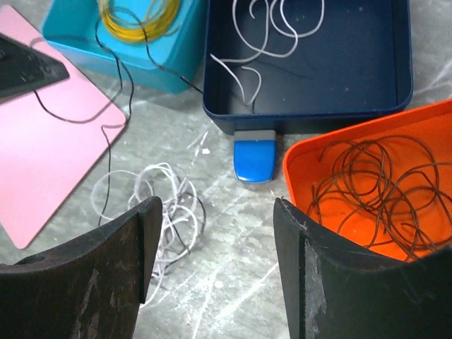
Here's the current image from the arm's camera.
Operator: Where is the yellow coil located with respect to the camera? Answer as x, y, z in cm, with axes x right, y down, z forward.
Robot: (-12.8, -17.2, 38.4)
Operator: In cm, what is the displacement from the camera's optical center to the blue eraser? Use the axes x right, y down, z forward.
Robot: (2.7, -2.3, 30.7)
